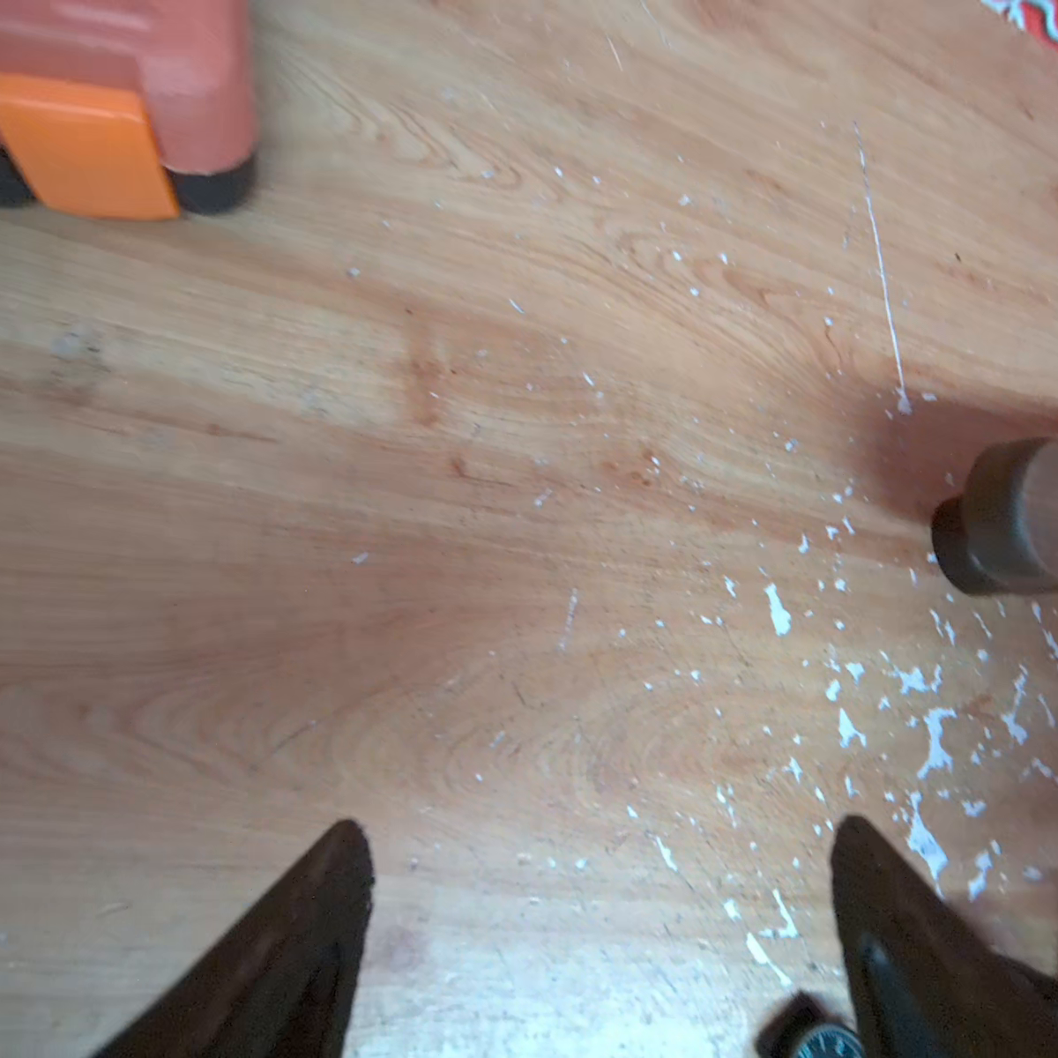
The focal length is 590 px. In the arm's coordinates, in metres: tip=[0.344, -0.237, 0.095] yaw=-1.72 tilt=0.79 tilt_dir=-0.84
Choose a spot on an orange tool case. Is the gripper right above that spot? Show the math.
Orange tool case: at (14, 93)
Spot straight below the gripper: (431, 734)
Error right in the picture ≈ -0.098 m
Error up in the picture ≈ 0.142 m
Picture right, in the arm's axes = (cos(yaw), sin(yaw)) = (cos(-1.72), sin(-1.72)) = (-0.149, -0.989)
Picture up, in the arm's axes = (-sin(yaw), cos(yaw)) = (0.989, -0.149)
Move = error right · picture right + error up · picture up = -0.098 · (-0.149, -0.989) + 0.142 · (0.989, -0.149) = (0.155, 0.076) m
Target = tip + move = (0.344, -0.237) + (0.155, 0.076) = (0.499, -0.161) m
Distance to move = √(0.155² + 0.076²) = 0.173 m
Lined up (within 0.02 m)? 0.173 ≥ 0.02, so no
